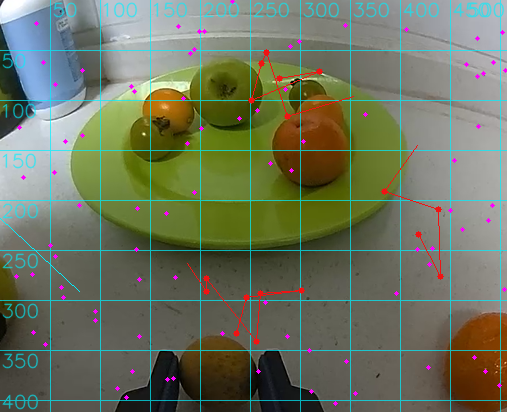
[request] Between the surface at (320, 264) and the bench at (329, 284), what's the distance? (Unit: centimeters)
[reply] 1.2
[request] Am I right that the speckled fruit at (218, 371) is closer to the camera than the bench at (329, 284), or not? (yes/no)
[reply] yes
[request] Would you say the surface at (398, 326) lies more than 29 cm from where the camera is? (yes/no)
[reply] no
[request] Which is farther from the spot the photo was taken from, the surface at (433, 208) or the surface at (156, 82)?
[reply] surface at (156, 82)
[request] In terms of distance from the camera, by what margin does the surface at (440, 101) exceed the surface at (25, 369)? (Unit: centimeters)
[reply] 19.5
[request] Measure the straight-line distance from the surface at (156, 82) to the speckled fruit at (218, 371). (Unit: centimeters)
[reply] 25.7
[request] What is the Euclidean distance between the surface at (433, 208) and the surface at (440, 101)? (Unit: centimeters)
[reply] 17.9
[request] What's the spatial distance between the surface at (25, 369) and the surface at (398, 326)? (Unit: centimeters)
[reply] 17.4
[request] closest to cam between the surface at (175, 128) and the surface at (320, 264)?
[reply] surface at (320, 264)
